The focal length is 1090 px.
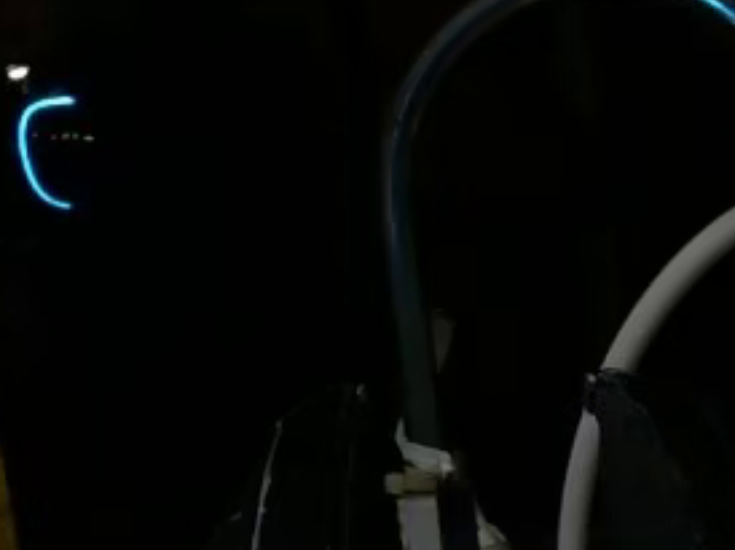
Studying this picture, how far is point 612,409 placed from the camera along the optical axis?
10.2 cm

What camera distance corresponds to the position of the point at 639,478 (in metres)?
0.093

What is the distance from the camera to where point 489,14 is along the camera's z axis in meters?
0.383

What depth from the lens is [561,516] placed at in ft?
1.246

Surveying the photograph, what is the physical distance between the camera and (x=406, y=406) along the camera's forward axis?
0.429 meters

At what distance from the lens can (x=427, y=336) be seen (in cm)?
42.4

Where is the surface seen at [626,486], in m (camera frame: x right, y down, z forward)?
(0.023, 0.019, 0.096)

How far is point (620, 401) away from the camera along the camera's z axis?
10.0 cm

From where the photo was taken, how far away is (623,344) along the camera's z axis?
0.351 meters

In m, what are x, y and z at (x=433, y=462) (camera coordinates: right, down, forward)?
(0.026, 0.073, 0.424)

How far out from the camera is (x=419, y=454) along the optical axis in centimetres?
42.7
